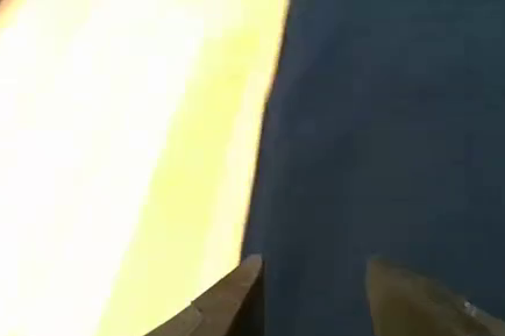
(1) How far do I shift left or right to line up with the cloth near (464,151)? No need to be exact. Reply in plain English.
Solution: Maybe 83 mm to the right.
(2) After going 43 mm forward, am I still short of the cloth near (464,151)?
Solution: yes
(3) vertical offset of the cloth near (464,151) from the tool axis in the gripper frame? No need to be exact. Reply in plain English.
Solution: Around 20 mm up, I think.
